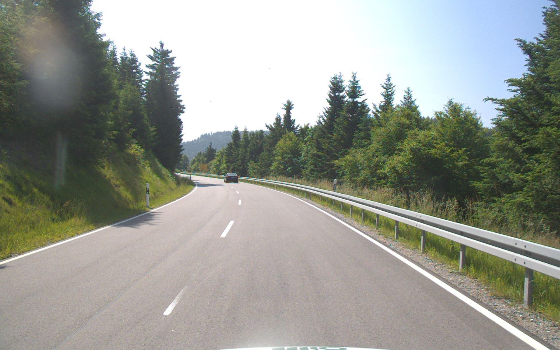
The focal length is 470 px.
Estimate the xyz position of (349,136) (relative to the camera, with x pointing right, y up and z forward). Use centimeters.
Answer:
(701, 366, 5072)

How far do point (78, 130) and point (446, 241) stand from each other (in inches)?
699

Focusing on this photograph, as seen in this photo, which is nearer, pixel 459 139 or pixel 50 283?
pixel 50 283

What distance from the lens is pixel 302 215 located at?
17.9 meters

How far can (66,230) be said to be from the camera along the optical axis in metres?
13.0

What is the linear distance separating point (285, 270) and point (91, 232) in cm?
713

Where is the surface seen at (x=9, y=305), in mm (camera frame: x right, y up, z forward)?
(-3260, -1508, 5575)

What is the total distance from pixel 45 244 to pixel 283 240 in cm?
538

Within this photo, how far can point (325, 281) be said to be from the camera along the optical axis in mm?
6747

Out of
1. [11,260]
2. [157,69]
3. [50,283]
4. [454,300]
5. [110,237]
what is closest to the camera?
[454,300]

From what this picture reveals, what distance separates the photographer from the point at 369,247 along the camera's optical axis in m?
10.0

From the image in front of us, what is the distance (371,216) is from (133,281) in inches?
400

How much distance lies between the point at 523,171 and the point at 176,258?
9.82 meters

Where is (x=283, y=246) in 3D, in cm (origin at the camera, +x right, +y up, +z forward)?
(-3, -151, 1006)

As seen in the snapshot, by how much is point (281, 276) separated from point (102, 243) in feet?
17.2

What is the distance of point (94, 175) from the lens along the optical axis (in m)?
23.5

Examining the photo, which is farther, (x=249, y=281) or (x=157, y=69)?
(x=157, y=69)

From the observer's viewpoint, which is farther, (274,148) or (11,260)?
(274,148)

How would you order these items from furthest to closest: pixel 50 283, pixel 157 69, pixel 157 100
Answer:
pixel 157 69 → pixel 157 100 → pixel 50 283

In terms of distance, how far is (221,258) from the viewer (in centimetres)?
857

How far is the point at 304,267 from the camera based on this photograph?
7871 mm

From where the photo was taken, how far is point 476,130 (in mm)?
29753

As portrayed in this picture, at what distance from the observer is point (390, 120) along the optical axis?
39632 mm
